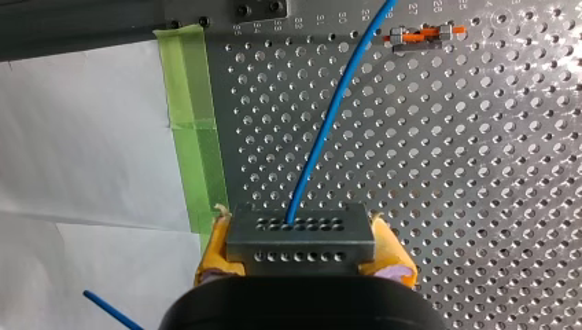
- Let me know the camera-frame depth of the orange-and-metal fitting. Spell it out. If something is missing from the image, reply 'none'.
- two hundred thirteen millimetres
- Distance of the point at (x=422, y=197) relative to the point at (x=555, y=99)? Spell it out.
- one hundred thirty-seven millimetres
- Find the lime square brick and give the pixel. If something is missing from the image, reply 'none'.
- none
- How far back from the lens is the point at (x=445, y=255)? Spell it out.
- four hundred nine millimetres
